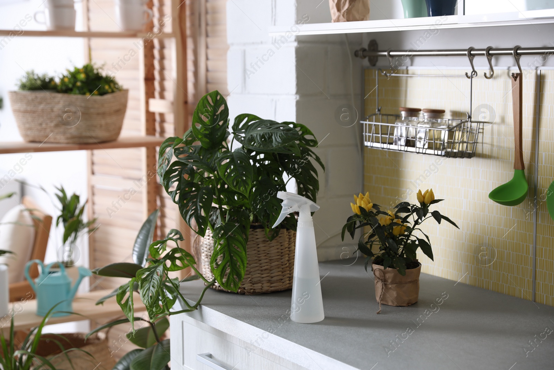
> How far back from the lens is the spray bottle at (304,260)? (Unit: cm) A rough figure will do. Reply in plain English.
The spray bottle at (304,260) lies at roughly 181 cm from the camera.
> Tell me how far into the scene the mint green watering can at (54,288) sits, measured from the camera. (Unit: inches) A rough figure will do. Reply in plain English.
The camera is separated from the mint green watering can at (54,288) by 110 in.
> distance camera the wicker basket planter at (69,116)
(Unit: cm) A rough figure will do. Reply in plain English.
Looking through the camera, the wicker basket planter at (69,116) is about 262 cm away.
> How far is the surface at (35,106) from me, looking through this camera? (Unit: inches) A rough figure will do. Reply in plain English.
The camera is separated from the surface at (35,106) by 103 in.
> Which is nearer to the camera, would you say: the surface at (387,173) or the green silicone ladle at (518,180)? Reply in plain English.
Between the green silicone ladle at (518,180) and the surface at (387,173), the nearer to the camera turns out to be the green silicone ladle at (518,180).
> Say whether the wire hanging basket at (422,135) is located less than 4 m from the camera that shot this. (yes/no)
Yes
